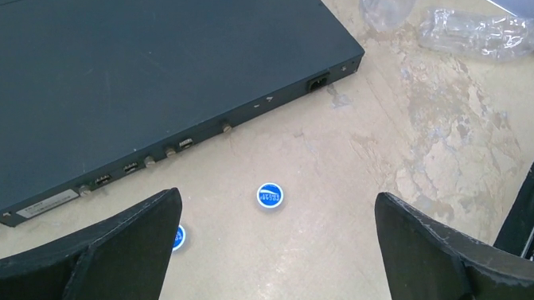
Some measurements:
(1) Would a 10 cm advance of the TCP along its approach vector fall short of the black box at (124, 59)? Return a boolean.
Solution: True
(2) I need to line up with the pale sticker. How far sideways?
Solution: Left 23.3 cm.
(3) The black box sits on which side of the fingers, left or right?
Solution: Left.
